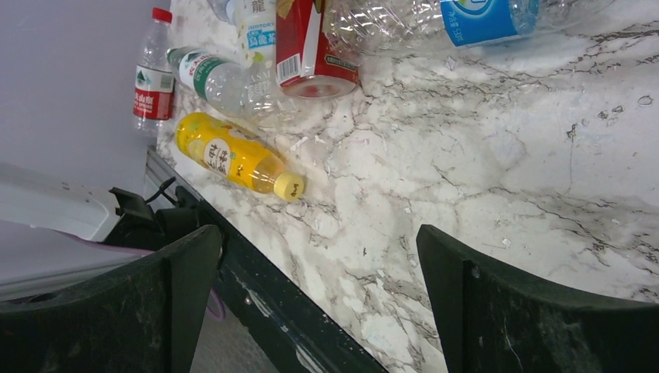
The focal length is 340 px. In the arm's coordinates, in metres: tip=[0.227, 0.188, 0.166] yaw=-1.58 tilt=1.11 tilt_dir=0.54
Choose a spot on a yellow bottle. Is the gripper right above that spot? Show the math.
Yellow bottle: pixel (225, 149)
Spot straight below the gripper: (465, 210)
Gap right in the image ≈ -0.263 m
Gap up in the image ≈ 0.064 m
Image right, in the arm's axes = (cos(yaw), sin(yaw)) = (cos(-1.58), sin(-1.58)) = (-0.009, -1.000)
Image up, in the arm's axes = (-sin(yaw), cos(yaw)) = (1.000, -0.009)
Move = gap right × image right + gap up × image up = -0.263 × (-0.009, -1.000) + 0.064 × (1.000, -0.009) = (0.066, 0.262) m
Goal = tip + move = (0.227, 0.188) + (0.066, 0.262) = (0.293, 0.450) m
Length of the move = √(0.066² + 0.262²) = 0.270 m
Lined up (within 0.02 m)? 0.270 ≥ 0.02, so no
